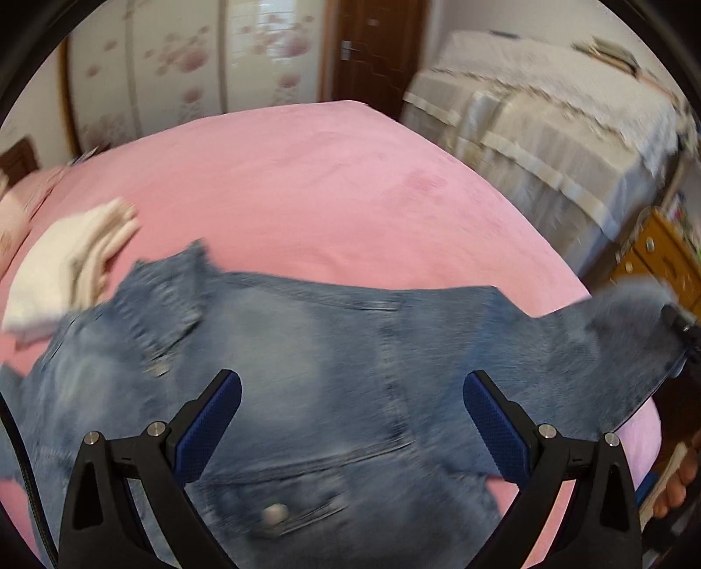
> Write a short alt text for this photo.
A denim jacket spread out on a pink bed, with two gripper jaws in the foreground.
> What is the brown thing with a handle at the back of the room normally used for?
Entering or leaving a room
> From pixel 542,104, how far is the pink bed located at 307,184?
103.2 cm.
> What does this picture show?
It shows a bedroom where a blue denim garment lies on a pink bed near a folded white cloth, seen from behind a black gripper with blue pads.
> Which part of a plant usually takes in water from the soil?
The roots
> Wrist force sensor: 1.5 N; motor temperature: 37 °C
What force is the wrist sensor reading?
The wrist force sensor reads 1.5 N.
